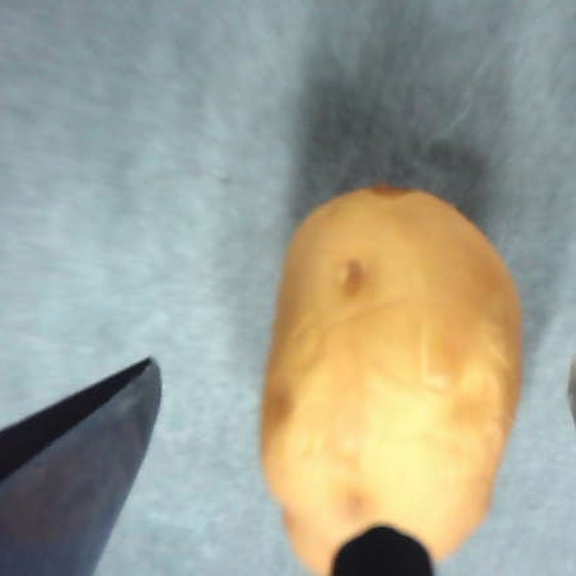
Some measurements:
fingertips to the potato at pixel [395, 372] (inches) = 1
